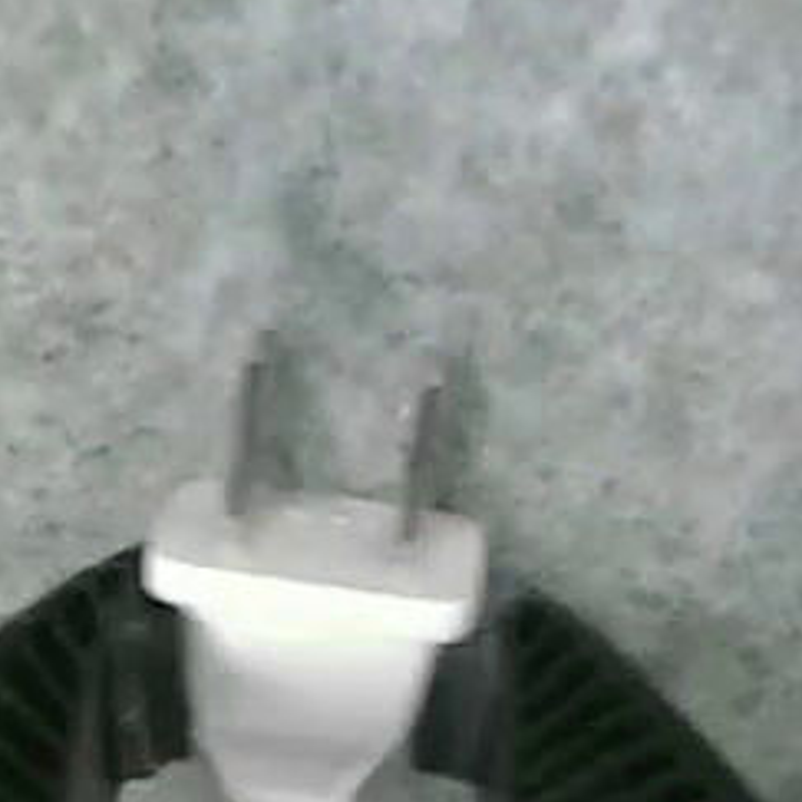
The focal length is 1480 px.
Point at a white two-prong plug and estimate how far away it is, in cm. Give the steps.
Location: (318, 602)
Endpoints: (144, 570), (421, 701)
Size in the image = sqrt((421 - 144)^2 + (701 - 570)^2) = 306 px
Real size ≈ 2.3 cm
Distance from the camera = focal length * real size / size in the image = 1480 * 2.3 / 306 = 11.1 cm
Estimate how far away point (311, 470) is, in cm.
11.5
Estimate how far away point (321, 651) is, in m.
0.110
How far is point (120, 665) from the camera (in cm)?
11.2
